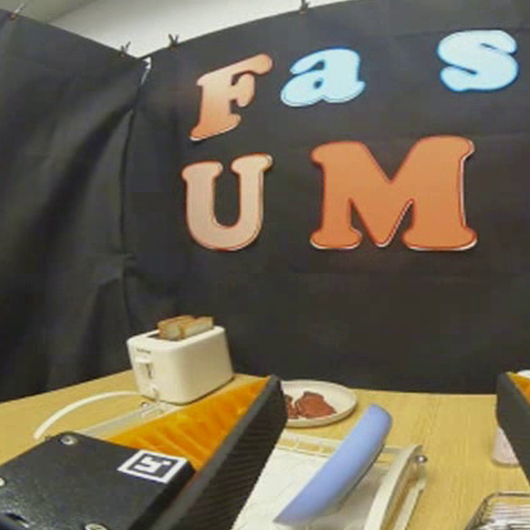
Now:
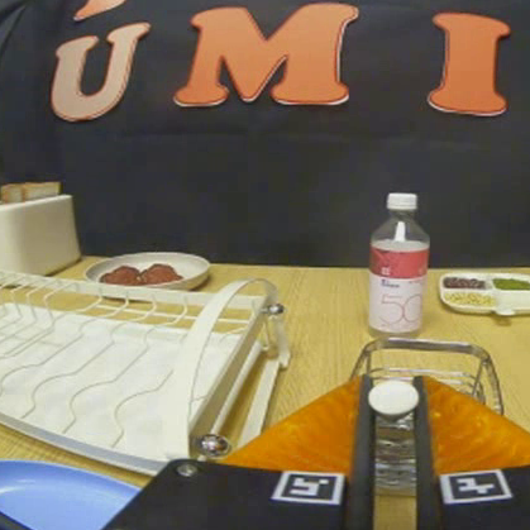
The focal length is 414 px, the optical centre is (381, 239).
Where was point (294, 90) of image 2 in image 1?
[423, 236]
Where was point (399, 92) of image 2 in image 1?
[523, 232]
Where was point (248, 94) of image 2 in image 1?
[381, 239]
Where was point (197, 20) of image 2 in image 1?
[318, 156]
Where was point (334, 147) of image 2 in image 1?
[467, 287]
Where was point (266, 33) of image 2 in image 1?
[388, 174]
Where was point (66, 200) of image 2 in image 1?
[220, 333]
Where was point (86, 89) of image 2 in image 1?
[222, 219]
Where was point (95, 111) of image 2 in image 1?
[235, 244]
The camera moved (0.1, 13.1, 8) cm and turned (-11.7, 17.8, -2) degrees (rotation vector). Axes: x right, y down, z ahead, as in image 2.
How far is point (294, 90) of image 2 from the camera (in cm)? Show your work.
Match in image 1: (423, 236)
Lens distortion: too large to triangulate
Depth ~ 68.6 cm
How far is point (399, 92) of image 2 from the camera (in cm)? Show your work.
Match in image 1: (523, 232)
Lens distortion: too large to triangulate
Depth ~ 69.8 cm
